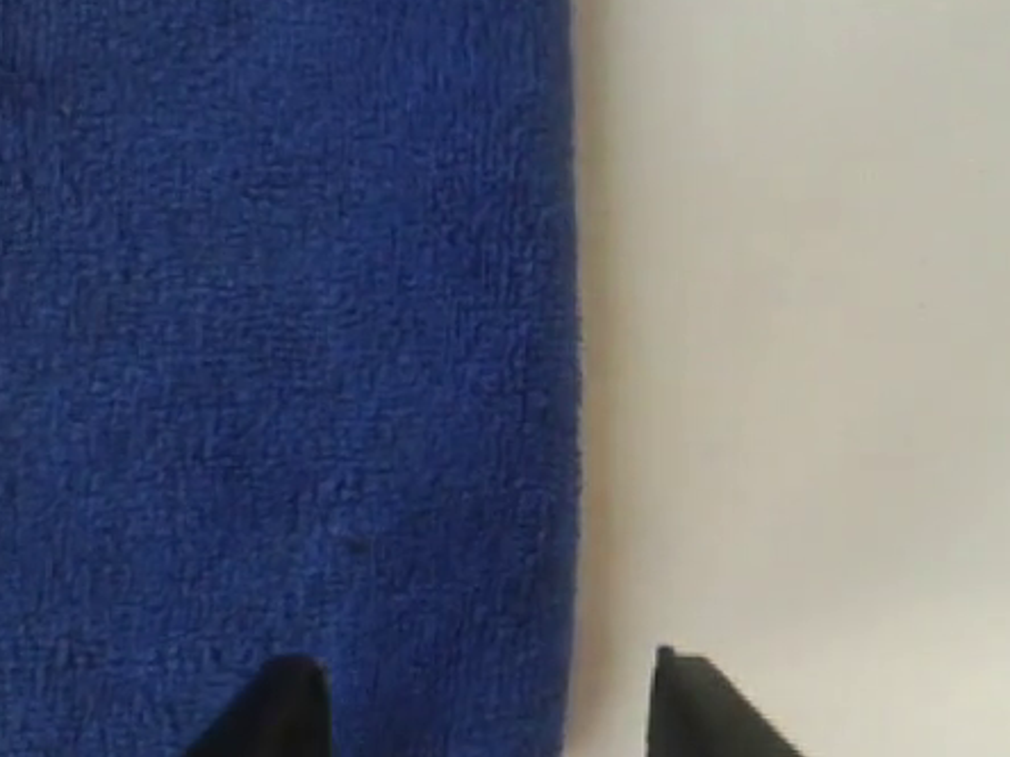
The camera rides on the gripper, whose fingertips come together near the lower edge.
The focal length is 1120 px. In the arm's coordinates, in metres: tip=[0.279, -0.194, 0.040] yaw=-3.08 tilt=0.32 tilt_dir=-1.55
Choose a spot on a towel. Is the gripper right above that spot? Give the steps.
Towel: pixel (167, 330)
Where the gripper would land: (486, 710)
Offset right in the image ≈ -0.037 m
Offset up in the image ≈ 0.043 m
Image right, in the arm's axes = (cos(yaw), sin(yaw)) = (cos(-3.08), sin(-3.08)) = (-0.998, -0.062)
Image up, in the arm's axes = (-sin(yaw), cos(yaw)) = (0.062, -0.998)
Move = offset right * image right + offset up * image up = -0.037 * (-0.998, -0.062) + 0.043 * (0.062, -0.998) = (0.040, -0.041) m
New position = tip + move = (0.279, -0.194) + (0.040, -0.041) = (0.319, -0.235) m
Length of the move = sqrt(0.040^2 + (-0.041)^2) = 0.057 m
Lined up (within 0.02 m)? 0.057 >= 0.02, so no
